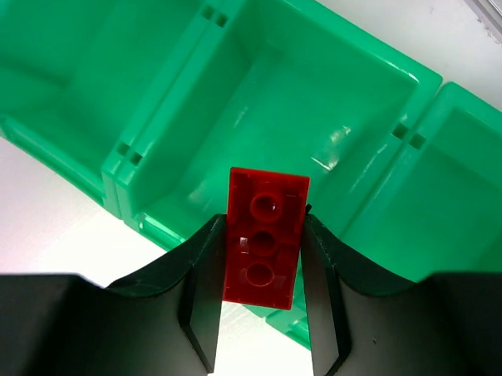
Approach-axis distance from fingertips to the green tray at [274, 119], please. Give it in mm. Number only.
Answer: 112
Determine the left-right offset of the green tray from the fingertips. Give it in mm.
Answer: 8 right
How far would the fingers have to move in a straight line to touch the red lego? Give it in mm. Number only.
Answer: 12
